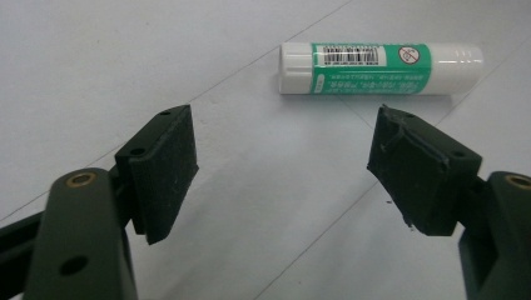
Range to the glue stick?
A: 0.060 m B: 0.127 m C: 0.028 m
B

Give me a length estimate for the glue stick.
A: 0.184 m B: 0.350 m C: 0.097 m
C

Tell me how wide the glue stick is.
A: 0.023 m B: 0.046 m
A

